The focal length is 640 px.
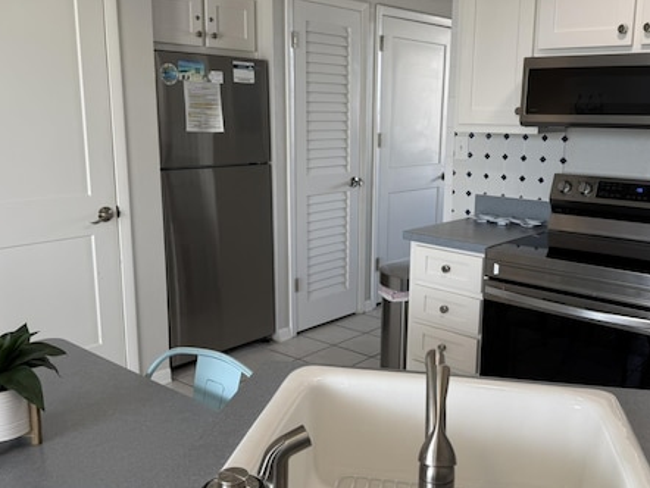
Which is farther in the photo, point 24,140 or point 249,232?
point 249,232

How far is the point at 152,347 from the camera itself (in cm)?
343

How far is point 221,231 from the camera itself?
11.9 feet

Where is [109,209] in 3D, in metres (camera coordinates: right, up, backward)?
(-1.02, 0.16, -3.16)

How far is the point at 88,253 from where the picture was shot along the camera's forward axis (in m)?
3.14

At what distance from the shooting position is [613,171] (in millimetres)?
2826

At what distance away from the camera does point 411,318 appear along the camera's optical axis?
3.00 metres

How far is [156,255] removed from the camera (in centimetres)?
337

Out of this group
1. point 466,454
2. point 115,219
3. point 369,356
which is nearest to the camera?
point 466,454

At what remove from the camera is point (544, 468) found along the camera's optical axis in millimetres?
1142

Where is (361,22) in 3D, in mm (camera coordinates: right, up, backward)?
(236, 1430, -4163)

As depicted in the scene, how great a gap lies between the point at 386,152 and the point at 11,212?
8.10 feet

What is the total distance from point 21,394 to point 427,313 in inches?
79.9

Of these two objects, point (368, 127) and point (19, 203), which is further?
point (368, 127)

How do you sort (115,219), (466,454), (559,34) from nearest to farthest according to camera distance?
(466,454) < (559,34) < (115,219)

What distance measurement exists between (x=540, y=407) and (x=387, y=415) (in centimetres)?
29

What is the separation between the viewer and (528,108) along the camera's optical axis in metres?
2.70

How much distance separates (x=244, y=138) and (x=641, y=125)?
2084 millimetres

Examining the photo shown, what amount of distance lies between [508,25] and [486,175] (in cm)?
76

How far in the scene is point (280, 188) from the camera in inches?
153

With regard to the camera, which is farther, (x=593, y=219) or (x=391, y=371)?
(x=593, y=219)

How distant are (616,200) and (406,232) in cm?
94

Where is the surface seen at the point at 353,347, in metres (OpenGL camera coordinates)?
(0.18, -0.64, -3.97)
